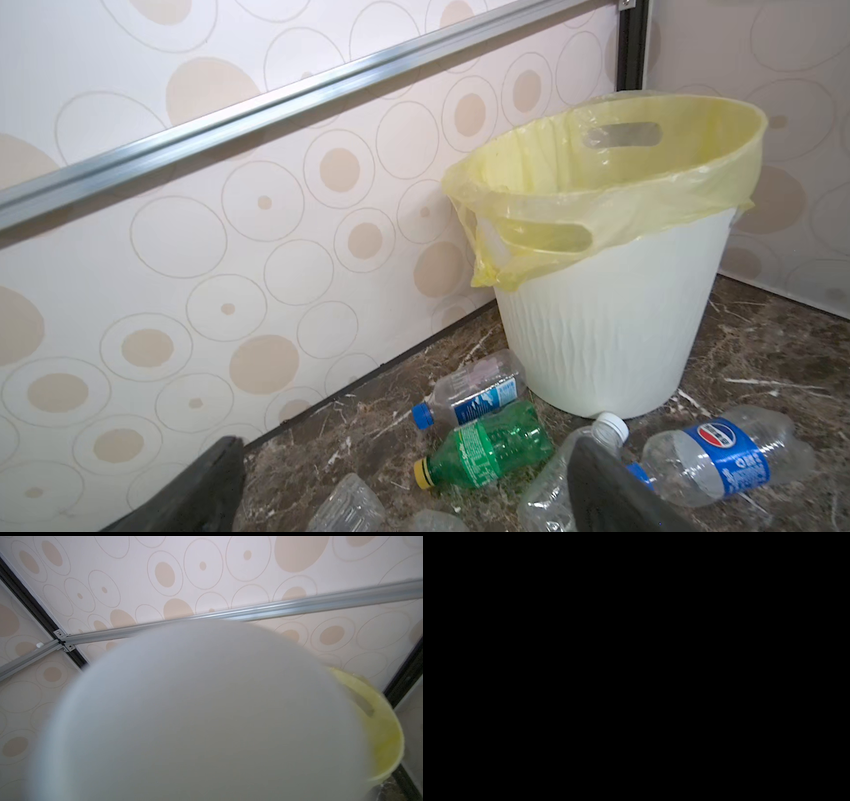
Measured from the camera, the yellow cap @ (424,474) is 39 cm away.
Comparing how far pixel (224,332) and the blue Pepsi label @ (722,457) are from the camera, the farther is pixel (224,332).
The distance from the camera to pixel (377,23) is 42 cm.
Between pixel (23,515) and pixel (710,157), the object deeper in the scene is pixel (23,515).
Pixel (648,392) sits 39 cm from the camera.
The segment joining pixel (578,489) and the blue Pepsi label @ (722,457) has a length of 34 cm.
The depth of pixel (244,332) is 49 cm.
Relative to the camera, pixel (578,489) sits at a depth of 9 cm.
